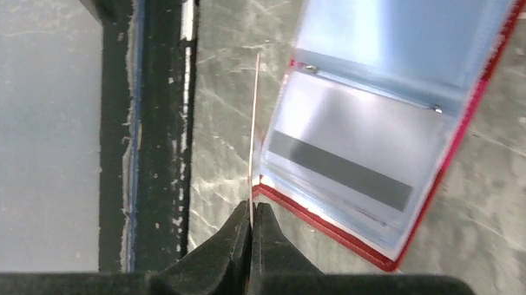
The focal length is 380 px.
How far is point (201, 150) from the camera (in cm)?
27.7
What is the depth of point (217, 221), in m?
0.270
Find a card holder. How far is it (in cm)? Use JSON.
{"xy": [406, 17], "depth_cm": 17.5}
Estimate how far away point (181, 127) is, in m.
0.288
